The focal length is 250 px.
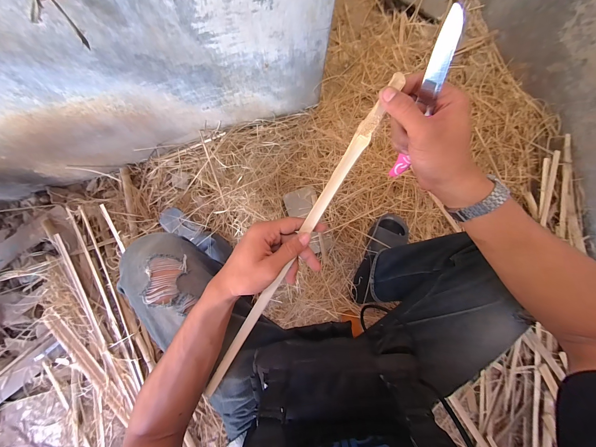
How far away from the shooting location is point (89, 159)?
2.615ft

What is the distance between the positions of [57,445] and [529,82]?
1.946m

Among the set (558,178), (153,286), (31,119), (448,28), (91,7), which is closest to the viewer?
(448,28)

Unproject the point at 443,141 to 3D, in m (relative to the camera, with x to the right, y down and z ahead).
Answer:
(0.141, -0.079, 0.244)

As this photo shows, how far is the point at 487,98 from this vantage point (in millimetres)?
806

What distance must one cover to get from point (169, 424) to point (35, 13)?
0.608 m

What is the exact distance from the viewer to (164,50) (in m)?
0.486

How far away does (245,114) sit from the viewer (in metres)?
0.792

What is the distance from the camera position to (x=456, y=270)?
0.402 meters

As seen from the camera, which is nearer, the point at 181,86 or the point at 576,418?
the point at 576,418

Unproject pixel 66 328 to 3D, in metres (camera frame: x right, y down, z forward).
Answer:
(-0.727, 0.331, 0.788)

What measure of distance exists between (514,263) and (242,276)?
0.310 meters

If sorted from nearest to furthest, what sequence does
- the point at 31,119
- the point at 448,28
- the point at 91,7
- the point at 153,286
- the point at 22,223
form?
the point at 448,28, the point at 153,286, the point at 91,7, the point at 31,119, the point at 22,223

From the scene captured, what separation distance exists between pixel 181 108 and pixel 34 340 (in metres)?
0.906

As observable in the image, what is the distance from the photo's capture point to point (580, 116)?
2.400 feet

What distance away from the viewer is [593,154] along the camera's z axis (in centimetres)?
72.3

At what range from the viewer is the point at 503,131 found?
0.790 m

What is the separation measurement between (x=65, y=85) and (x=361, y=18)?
3.058ft

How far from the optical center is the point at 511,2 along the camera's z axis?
2.737 ft

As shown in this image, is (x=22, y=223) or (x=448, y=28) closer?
(x=448, y=28)

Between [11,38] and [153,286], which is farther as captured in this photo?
[11,38]

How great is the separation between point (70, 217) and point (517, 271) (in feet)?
3.651

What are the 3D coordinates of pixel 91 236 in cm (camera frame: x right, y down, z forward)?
(-65.7, 4.1, 79.8)
